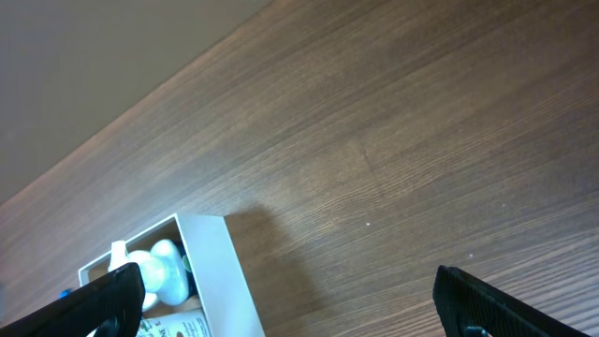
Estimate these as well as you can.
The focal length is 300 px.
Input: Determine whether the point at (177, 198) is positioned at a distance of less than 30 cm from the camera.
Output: No.
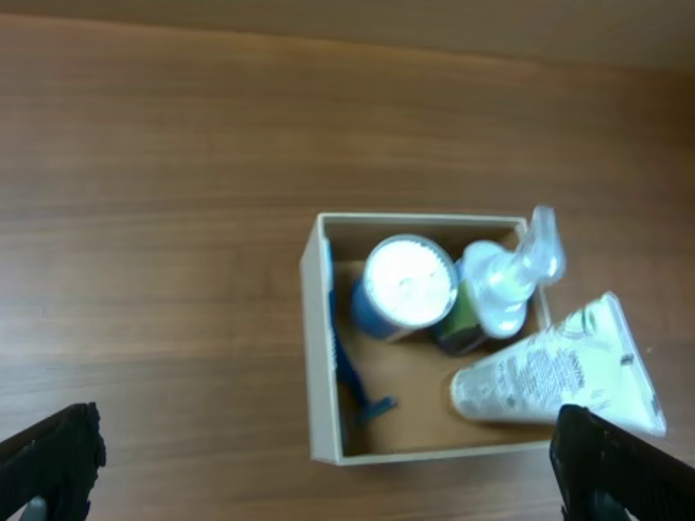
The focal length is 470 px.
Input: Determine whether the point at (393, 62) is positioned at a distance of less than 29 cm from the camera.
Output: No.
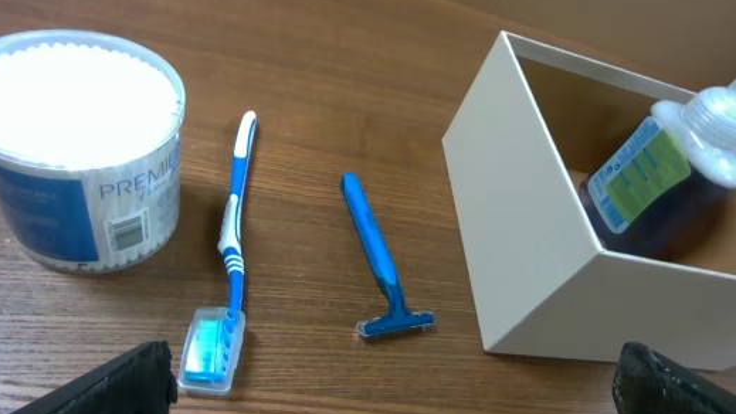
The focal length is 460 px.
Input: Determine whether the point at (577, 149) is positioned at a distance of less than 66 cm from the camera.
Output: Yes.
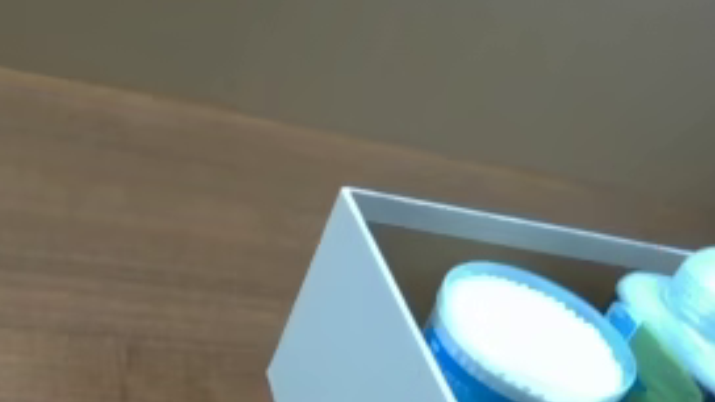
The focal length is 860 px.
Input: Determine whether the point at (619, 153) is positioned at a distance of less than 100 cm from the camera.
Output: Yes.
